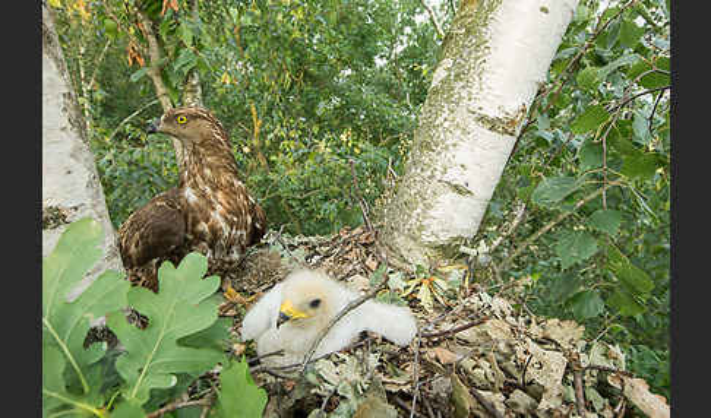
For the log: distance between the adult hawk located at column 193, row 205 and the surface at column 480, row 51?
0.552 m

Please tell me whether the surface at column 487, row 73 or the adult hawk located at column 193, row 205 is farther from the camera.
the adult hawk located at column 193, row 205

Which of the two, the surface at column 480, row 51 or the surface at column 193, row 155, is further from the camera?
the surface at column 193, row 155

